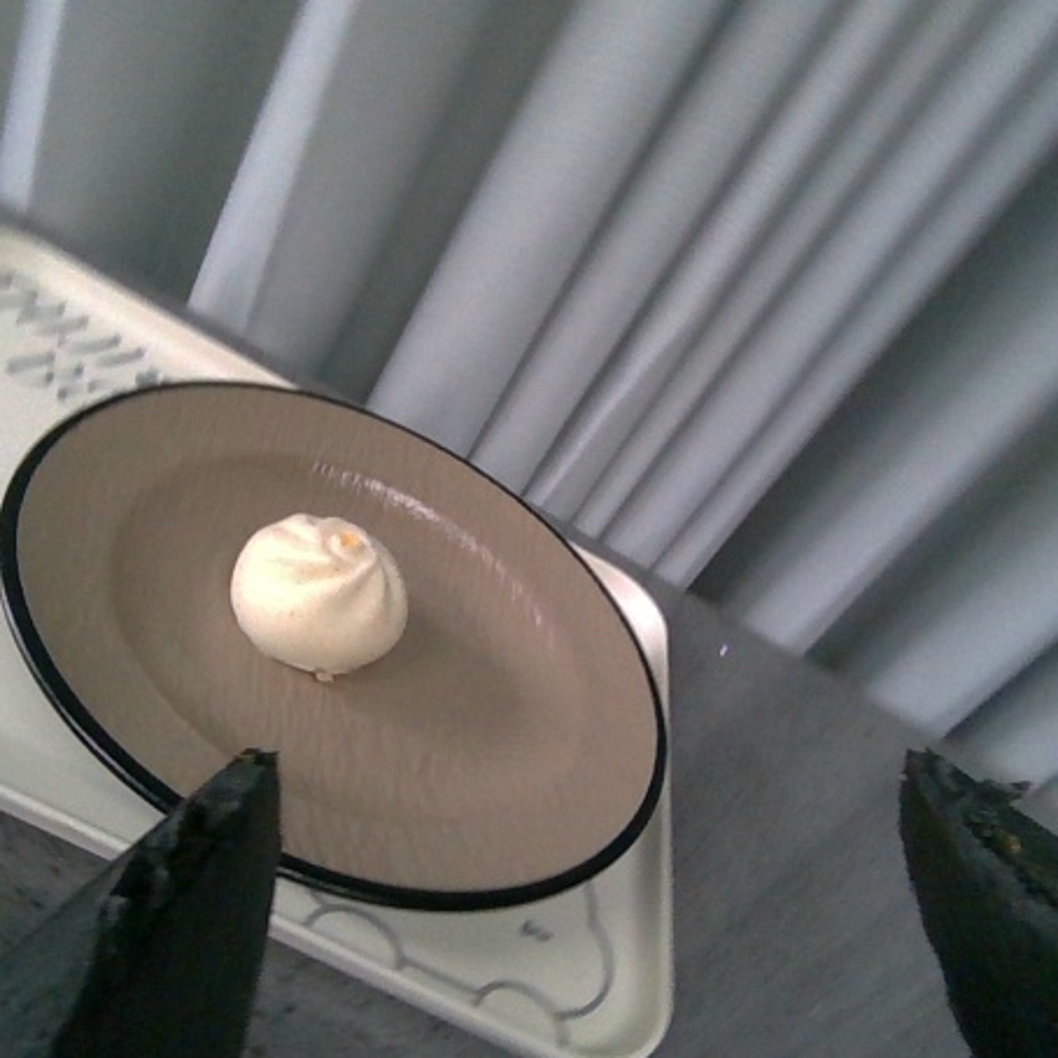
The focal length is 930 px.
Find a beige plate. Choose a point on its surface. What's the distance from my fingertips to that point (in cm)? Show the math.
Where the fingertips would meet: at (572, 779), depth ≈ 10.0 cm
Beige plate: at (481, 767), depth ≈ 29.8 cm
Forward = object depth - fingertip depth = 29.8 - 10.0 = 19.8 cm
Right of the fingertips ≈ -1.4 cm
Down from the fingertips ≈ 4.1 cm
Distance = √(forward² + right² + down²) = √(19.8² + (-1.4)² + 4.1²) = 20.3 cm
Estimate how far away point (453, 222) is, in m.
0.495
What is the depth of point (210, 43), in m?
0.455
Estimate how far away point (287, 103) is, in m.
0.433
